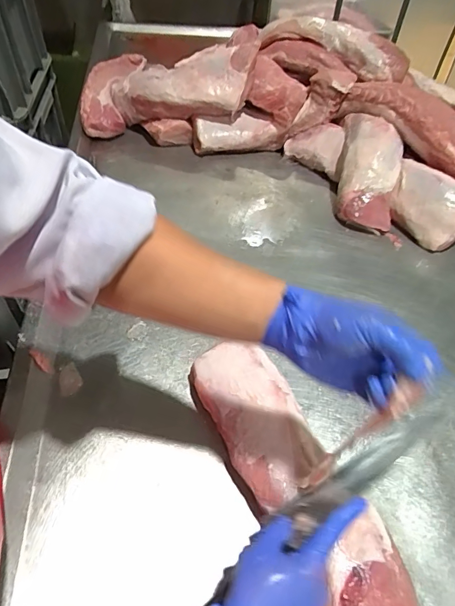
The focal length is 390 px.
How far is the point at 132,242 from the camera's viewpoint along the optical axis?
1.016ft

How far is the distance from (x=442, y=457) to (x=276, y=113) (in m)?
0.834

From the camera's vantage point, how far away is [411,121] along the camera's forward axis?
2.900 ft

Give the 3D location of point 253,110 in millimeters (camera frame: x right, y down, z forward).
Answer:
(67, -487, 995)

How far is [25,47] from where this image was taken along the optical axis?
0.742 m

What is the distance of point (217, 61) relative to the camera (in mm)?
952

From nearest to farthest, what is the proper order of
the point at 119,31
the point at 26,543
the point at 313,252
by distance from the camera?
the point at 26,543 < the point at 313,252 < the point at 119,31

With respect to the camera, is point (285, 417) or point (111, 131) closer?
point (285, 417)

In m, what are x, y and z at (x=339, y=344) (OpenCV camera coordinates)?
(0.090, 0.034, 0.311)

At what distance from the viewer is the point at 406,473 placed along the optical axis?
507 millimetres

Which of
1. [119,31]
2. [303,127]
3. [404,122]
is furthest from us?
[119,31]

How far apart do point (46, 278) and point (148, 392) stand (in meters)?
0.294

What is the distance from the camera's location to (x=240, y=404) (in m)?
0.497

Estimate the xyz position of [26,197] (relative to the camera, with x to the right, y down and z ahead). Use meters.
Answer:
(-0.142, -0.074, 0.278)

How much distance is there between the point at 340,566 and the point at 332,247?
0.581 meters

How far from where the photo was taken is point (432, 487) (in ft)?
1.632

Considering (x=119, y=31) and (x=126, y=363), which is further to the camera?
(x=119, y=31)

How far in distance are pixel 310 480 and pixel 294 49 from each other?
1.028 metres

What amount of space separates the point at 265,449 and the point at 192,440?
0.114 m

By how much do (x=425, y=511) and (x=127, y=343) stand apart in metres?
0.467

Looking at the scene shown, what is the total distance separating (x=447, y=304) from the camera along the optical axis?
0.733 meters

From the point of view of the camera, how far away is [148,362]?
1.933ft

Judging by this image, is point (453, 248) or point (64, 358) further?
point (453, 248)
